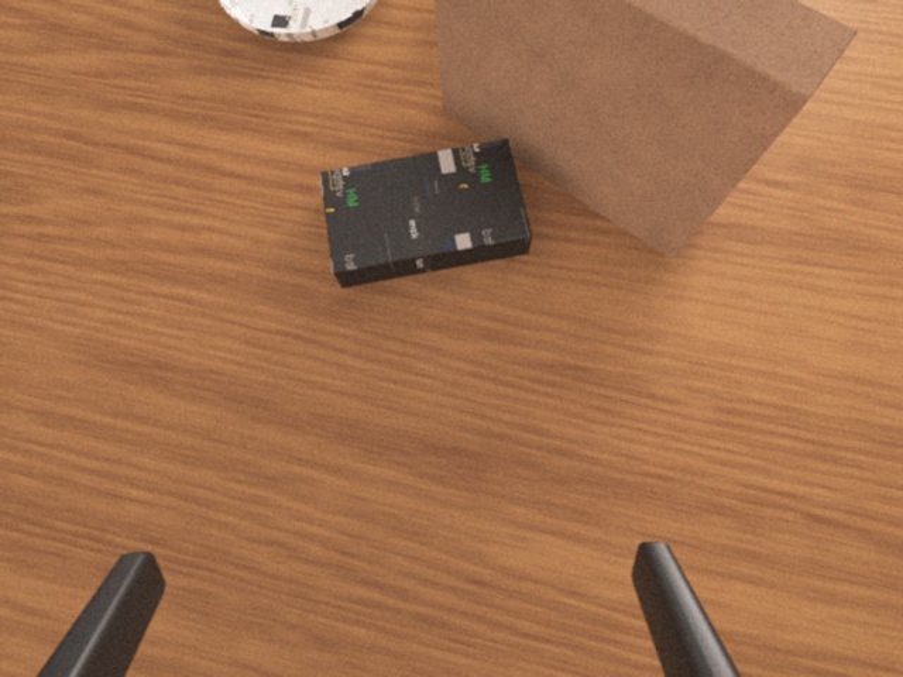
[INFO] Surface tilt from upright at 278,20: 90 deg
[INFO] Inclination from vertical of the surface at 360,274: 1 deg
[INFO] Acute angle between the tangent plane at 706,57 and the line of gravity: 0 deg
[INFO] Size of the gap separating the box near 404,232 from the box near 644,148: 5 mm
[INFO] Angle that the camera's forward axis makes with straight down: 17 deg
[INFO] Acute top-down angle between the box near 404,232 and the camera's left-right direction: 10 deg
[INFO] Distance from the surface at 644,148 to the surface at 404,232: 144 mm
